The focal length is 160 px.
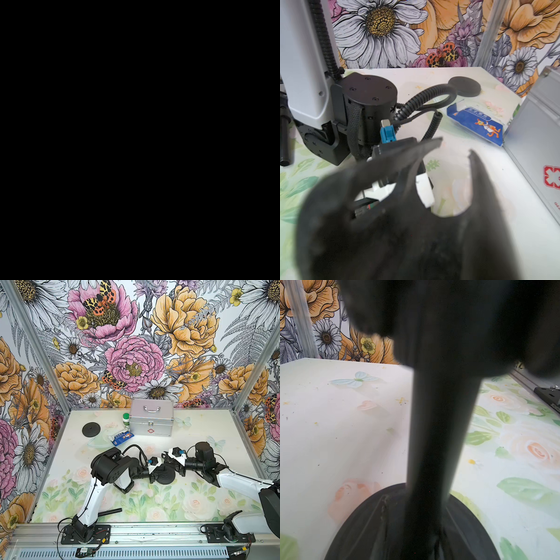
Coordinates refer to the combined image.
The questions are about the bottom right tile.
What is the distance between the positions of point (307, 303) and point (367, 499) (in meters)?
0.71

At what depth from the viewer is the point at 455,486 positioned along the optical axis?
0.16 metres

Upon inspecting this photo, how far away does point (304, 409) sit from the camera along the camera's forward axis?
26.4cm

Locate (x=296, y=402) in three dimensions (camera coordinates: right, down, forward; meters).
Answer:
(-0.232, -0.031, 0.283)

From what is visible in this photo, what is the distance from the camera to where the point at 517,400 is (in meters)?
0.34

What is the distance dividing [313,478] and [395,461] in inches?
3.32

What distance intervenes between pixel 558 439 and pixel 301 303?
80.3 cm

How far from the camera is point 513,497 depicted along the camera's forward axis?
0.16 m

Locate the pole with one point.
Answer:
(437, 437)

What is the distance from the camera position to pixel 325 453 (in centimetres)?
18.5

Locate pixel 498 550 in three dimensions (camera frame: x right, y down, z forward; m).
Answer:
(0.056, 0.089, 0.119)

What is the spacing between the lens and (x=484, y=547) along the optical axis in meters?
0.12

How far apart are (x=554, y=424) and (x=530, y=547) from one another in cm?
21.7

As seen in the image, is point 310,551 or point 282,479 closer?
point 310,551

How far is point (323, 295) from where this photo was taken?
1.712 feet

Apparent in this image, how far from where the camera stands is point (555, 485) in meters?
0.17

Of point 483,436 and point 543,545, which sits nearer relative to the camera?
point 543,545

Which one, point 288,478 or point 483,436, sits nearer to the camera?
point 288,478
